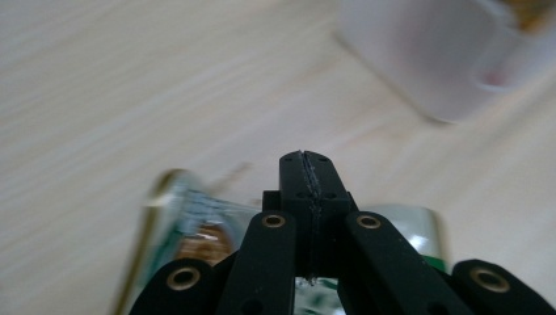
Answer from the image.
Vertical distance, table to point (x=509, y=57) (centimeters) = 4.7
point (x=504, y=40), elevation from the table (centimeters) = 5.6
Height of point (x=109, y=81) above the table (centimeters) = 0.0
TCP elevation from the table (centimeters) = 7.1
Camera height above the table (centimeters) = 17.7
